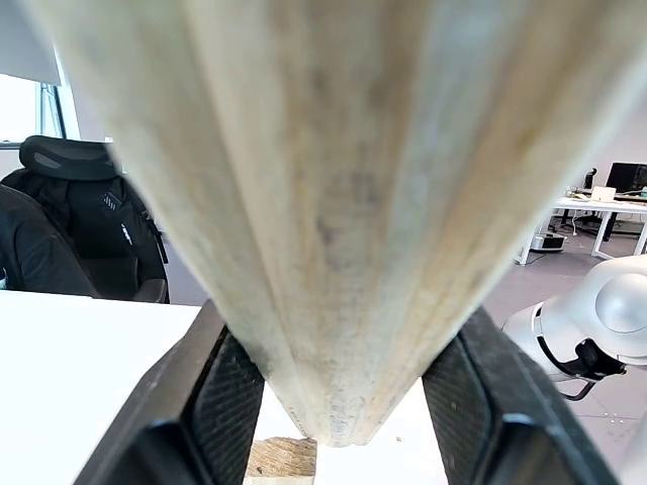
Q: I wonder if the surface at <409, 371> is further away from the camera than the surface at <308, 175>. Format: JSON
A: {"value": true}
Q: Which is at less depth: the surface at <472, 336> or the surface at <348, 142>? Format: JSON
A: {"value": "surface at <348, 142>"}
Q: Who is nearer to the camera, the surface at <228, 426> or the surface at <387, 121>? Format: JSON
A: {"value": "surface at <387, 121>"}
Q: The surface at <228, 426> from the surface at <380, 244>, distance? (Unit: inches) Round it. Format: JSON
A: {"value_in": 2}
Q: What's the as-the-crow-flies distance from the surface at <308, 175> to the surface at <409, 371>? (Unit: inches) Round it. Format: JSON
A: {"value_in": 2}
Q: What's the spatial distance between the surface at <472, 336> and the surface at <387, 121>? (Unit: inches) Round it. Format: JSON
A: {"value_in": 2}
